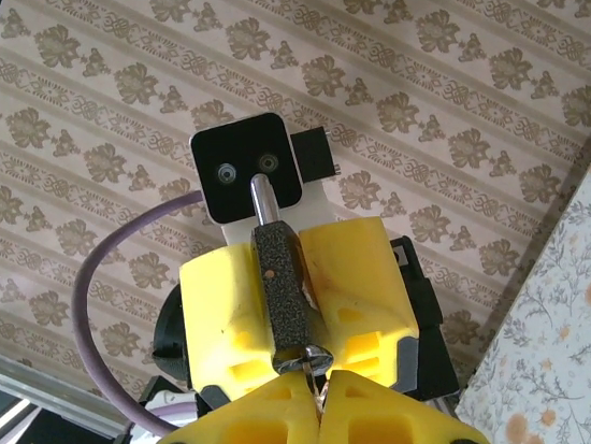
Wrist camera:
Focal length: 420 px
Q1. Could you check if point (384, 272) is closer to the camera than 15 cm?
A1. yes

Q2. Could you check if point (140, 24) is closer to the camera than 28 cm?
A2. no

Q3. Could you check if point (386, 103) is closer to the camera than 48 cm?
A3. no

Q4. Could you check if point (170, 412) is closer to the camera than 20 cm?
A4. no

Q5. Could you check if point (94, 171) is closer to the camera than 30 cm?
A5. no

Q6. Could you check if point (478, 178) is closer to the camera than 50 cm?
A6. no

